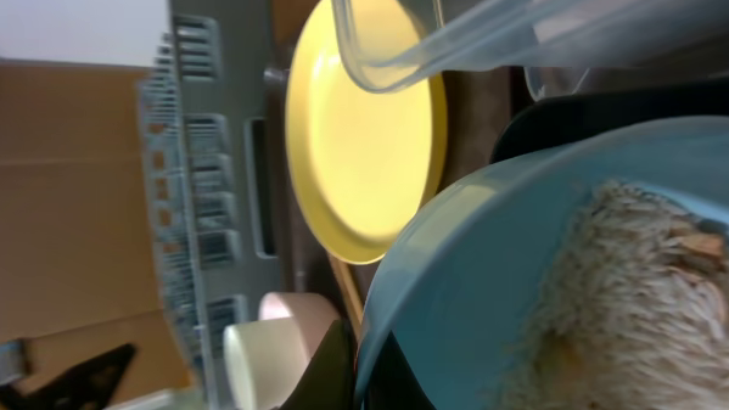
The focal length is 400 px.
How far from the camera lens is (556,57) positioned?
144 mm

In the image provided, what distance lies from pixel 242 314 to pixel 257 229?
0.302 ft

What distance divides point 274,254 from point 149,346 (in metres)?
0.74

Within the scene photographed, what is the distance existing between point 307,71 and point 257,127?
0.12 m

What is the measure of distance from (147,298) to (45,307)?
0.668 feet

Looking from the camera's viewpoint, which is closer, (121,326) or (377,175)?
(377,175)

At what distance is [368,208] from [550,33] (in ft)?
0.58

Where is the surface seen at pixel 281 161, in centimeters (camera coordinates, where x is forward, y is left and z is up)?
(41.4, 8.7, 4.6)

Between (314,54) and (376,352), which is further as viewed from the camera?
(314,54)

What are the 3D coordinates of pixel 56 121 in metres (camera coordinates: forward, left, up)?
(0.842, 0.676, 0.184)

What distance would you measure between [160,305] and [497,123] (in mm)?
1006

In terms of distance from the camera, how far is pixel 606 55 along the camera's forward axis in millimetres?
136

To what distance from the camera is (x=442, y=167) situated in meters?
0.21

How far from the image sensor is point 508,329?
12.7cm

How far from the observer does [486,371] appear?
0.414ft

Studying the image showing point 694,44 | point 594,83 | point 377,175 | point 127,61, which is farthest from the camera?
point 127,61

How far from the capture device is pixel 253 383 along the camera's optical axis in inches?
11.47

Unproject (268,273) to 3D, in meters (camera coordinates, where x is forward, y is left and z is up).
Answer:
(0.428, 0.105, -0.074)

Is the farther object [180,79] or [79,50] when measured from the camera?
[79,50]

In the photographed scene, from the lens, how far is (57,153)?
84.6 cm

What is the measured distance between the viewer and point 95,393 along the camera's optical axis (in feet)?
1.30

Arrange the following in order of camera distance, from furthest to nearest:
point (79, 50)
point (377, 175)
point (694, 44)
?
point (79, 50)
point (377, 175)
point (694, 44)

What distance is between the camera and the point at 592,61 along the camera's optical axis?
141mm
